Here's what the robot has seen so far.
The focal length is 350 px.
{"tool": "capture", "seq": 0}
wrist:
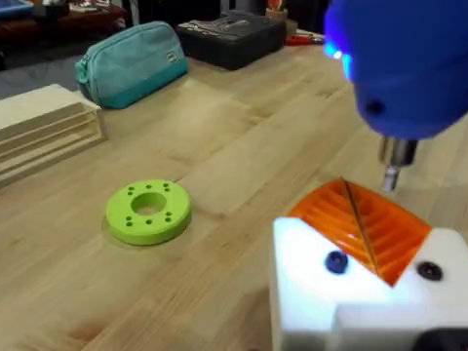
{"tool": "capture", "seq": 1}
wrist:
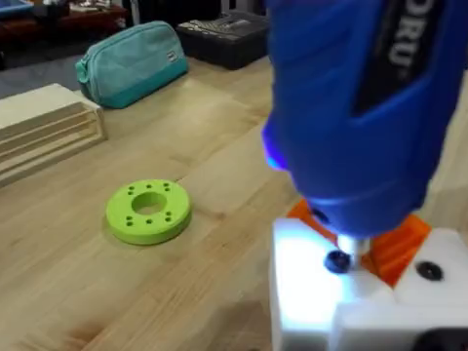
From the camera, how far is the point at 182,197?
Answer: roughly 15.8 inches
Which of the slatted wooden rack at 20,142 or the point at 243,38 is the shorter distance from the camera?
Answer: the slatted wooden rack at 20,142
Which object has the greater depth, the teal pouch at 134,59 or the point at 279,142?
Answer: the teal pouch at 134,59
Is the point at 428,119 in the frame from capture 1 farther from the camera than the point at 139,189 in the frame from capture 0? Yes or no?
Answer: no
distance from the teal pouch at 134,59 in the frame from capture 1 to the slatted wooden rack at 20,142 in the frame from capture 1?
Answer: roughly 9.4 inches
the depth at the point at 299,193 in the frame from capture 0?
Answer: roughly 17.4 inches
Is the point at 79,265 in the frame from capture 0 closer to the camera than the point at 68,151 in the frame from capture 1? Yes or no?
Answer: yes
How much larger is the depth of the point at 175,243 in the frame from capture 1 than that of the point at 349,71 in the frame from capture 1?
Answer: roughly 11.2 inches
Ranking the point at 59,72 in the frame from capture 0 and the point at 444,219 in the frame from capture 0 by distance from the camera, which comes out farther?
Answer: the point at 59,72 in the frame from capture 0
